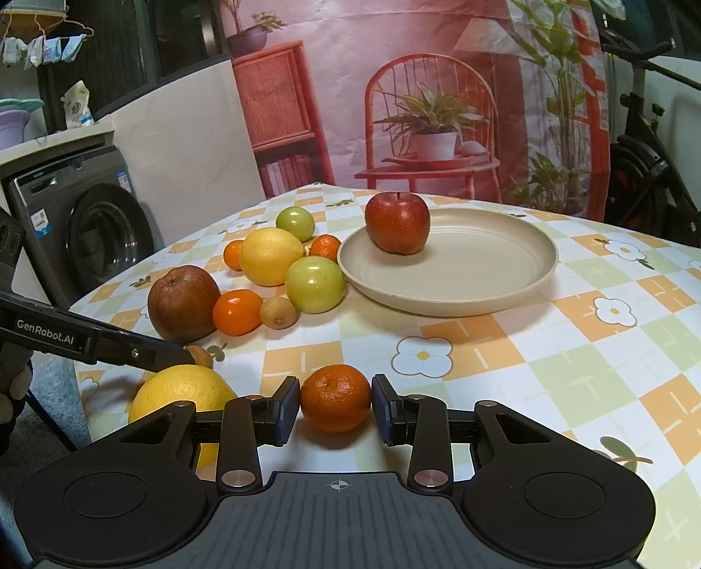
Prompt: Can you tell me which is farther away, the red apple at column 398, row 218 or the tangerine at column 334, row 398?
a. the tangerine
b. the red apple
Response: b

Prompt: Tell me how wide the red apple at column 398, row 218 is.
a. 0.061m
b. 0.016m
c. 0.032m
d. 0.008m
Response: a

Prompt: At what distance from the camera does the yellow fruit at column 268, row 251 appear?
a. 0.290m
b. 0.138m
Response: a

